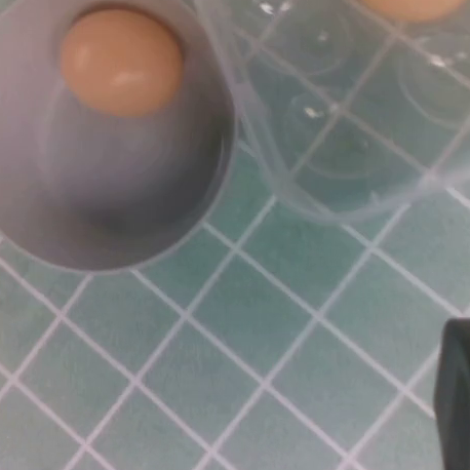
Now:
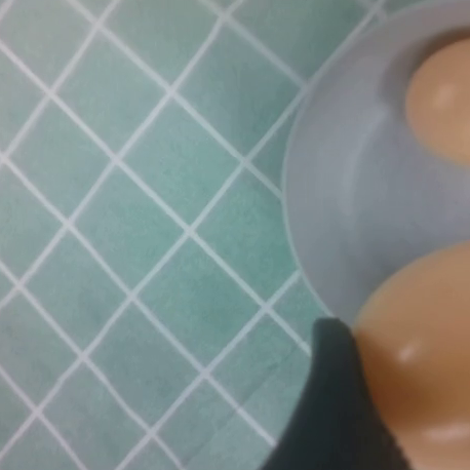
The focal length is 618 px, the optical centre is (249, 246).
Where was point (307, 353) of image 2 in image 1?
[26, 288]
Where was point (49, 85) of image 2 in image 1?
out of view
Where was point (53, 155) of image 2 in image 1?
out of view
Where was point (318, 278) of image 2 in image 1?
[7, 212]
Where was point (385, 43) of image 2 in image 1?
[39, 18]
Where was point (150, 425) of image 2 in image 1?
out of view
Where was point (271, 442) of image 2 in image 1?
[0, 369]
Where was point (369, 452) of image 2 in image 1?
on the gripper
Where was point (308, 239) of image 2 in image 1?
out of view
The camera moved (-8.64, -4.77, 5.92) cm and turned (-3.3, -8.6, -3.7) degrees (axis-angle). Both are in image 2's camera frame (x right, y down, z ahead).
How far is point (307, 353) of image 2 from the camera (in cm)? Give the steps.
Same point in image 1: (26, 288)
Lens distortion: small
Without the rotation = (26, 288) rotated by (3.3, 8.6, 3.7) degrees = (125, 240)
Parallax in x = 125 − 307 = -182 px
Pixels from centre = 125 − 249 = -124 px
Depth = (focal length × move right − pixels from centre × move ahead) / parallax = (618 × (-8.64) − (-124) × 5.92) / (-182) = (-5339.52 − (-734.08)) / (-182) = -4605.44 / (-182) = 25.3 cm
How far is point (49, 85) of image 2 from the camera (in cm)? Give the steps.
Same point in image 1: out of view, so can't triangulate
Estimated depth ≈ 29.4 cm
